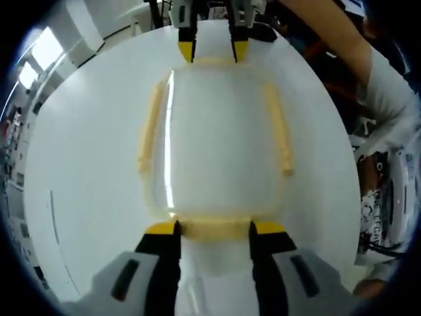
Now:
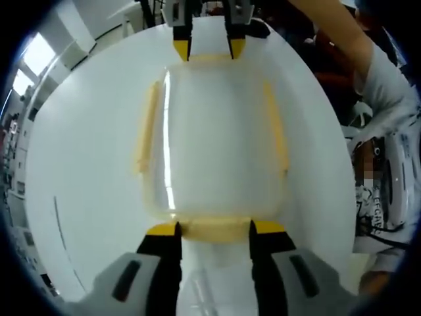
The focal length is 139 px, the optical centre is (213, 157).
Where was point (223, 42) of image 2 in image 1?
[227, 45]
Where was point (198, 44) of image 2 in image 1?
[203, 46]
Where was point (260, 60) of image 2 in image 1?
[264, 63]
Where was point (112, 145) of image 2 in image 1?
[113, 144]
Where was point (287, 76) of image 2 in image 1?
[291, 79]
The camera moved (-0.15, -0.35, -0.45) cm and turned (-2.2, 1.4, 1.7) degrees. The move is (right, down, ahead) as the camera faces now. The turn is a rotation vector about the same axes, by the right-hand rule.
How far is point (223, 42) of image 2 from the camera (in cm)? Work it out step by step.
Match in image 1: (227, 45)
Lens distortion: too large to triangulate
Estimated depth ~ 18.8 cm
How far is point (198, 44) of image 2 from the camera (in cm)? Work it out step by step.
Match in image 1: (203, 46)
Lens distortion: too large to triangulate
Estimated depth ~ 18.8 cm
